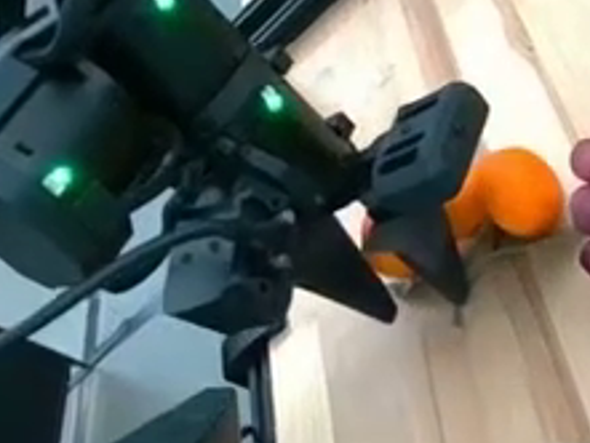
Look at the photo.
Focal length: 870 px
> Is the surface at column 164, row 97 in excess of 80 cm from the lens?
no
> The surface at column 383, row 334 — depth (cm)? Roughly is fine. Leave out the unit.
47
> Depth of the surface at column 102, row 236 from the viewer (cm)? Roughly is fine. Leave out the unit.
30
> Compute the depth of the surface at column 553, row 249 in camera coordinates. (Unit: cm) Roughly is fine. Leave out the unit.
40
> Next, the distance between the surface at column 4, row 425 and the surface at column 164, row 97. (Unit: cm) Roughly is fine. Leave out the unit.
228
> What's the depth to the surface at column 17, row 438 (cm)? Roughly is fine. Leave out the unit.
242
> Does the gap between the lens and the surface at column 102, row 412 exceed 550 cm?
no
